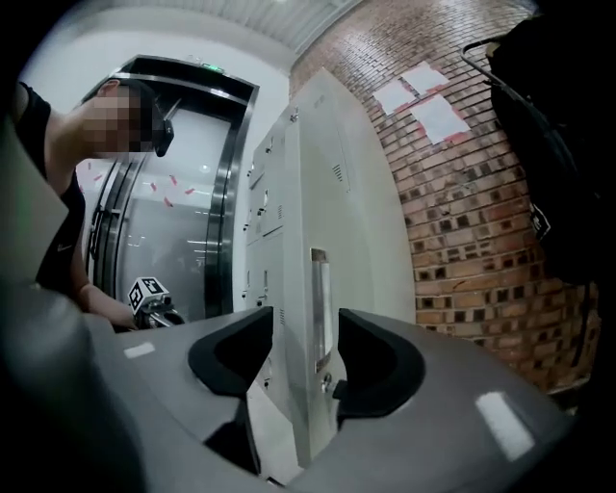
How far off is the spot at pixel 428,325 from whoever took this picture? 463 millimeters
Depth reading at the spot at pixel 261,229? 783 millimeters
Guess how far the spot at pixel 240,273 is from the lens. 918 millimeters
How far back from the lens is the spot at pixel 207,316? 862 millimeters
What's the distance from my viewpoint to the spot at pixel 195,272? 898 millimeters
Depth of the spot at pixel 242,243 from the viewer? 966 millimeters
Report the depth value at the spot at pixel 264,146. 929 millimeters
